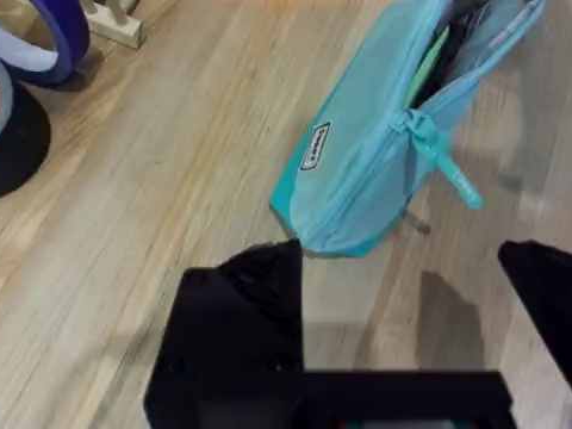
Comparing point (x=535, y=50) and point (x=94, y=303), the more distant object is point (x=535, y=50).
In camera coordinates, point (x=479, y=117) has a depth of 33.6 centimeters.
Point (x=43, y=194) appears at a camera distance of 30.6 centimeters.
From point (x=449, y=292) to point (x=43, y=194) it is 28.8 centimeters.
